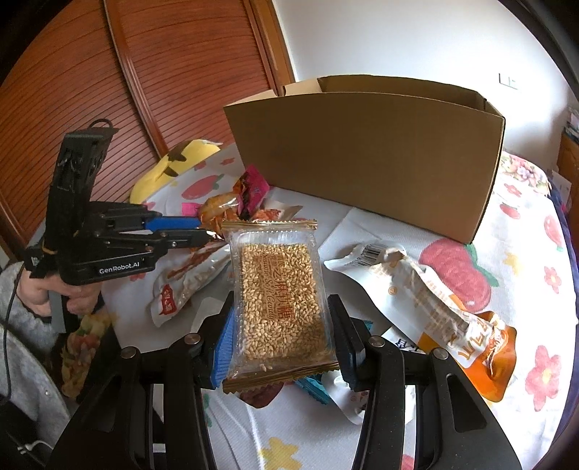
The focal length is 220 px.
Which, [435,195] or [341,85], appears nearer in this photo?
[435,195]

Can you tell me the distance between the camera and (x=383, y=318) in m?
0.14

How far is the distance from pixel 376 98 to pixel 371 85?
248 millimetres

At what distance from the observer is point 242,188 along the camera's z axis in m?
0.25

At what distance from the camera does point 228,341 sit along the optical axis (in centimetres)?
8.4

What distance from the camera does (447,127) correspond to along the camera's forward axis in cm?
11.0

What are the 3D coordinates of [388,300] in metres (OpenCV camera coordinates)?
(0.069, 0.041, 0.133)

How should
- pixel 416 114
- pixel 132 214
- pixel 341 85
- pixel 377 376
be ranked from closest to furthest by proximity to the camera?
1. pixel 377 376
2. pixel 416 114
3. pixel 132 214
4. pixel 341 85

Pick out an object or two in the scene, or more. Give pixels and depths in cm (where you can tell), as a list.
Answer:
- clear sesame candy pack [278,293]
- long orange-white pack [434,300]: 11.4 cm

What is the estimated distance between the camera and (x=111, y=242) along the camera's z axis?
5.37 inches

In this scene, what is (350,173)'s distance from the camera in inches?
7.94

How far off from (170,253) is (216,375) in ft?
0.70

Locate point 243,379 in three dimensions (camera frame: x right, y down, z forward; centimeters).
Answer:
(-1.8, 6.2, 8.4)

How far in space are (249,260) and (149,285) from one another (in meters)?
0.17

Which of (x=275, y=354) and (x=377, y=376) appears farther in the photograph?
(x=275, y=354)

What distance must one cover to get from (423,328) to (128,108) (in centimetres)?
96.9

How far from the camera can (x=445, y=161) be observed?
12.9cm

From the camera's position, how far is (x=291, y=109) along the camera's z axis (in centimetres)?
18.9
